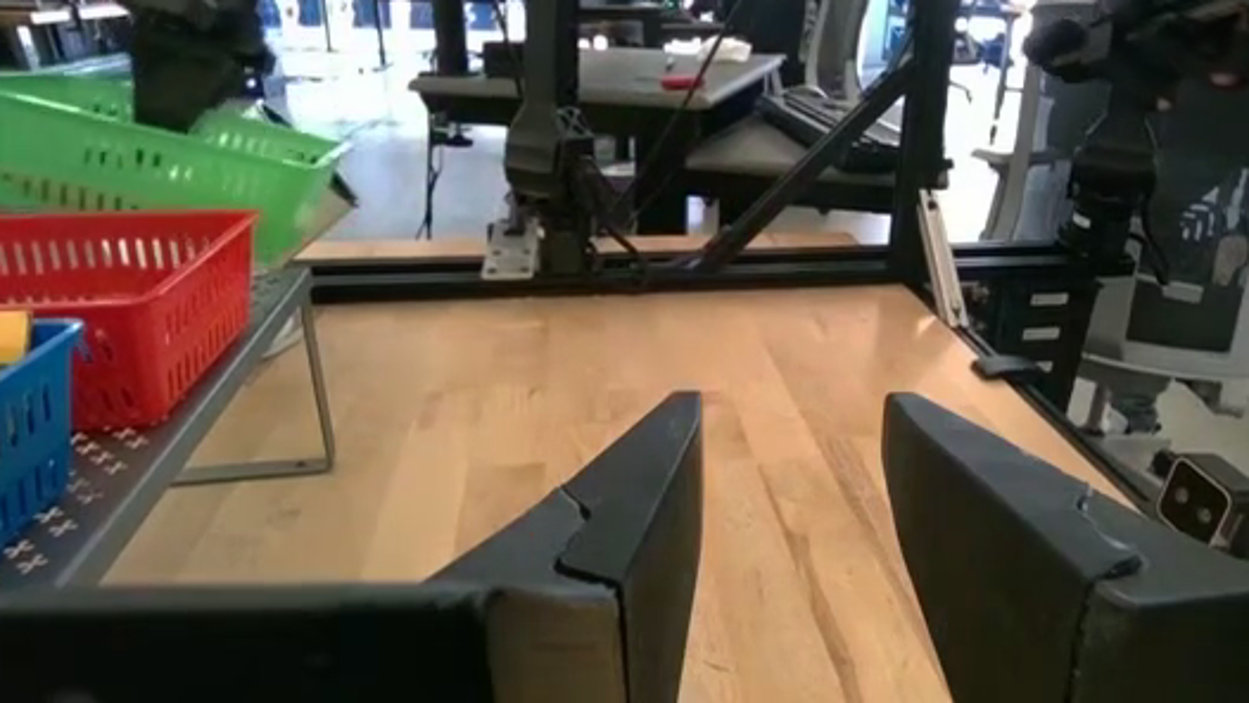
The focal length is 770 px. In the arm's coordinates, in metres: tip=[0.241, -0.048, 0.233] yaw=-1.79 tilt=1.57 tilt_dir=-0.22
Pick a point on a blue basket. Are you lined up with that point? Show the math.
Blue basket: at (15, 409)
Spot straight below the gripper: below the image
Error right in the image: about -0.226 m
Error up in the image: about 0.107 m
Image right, in the arm's axes = (cos(yaw), sin(yaw)) = (cos(-1.79), sin(-1.79)) = (-0.217, -0.976)
Image up, in the arm's axes = (-sin(yaw), cos(yaw)) = (0.976, -0.217)
Move = error right * image right + error up * image up = -0.226 * (-0.217, -0.976) + 0.107 * (0.976, -0.217) = (0.153, 0.197) m
Goal = tip + move = (0.241, -0.048) + (0.153, 0.197) = (0.394, 0.149) m
Length of the move = sqrt(0.153^2 + 0.197^2) = 0.249 m
Lined up (within 0.02 m)? 0.249 >= 0.02, so no
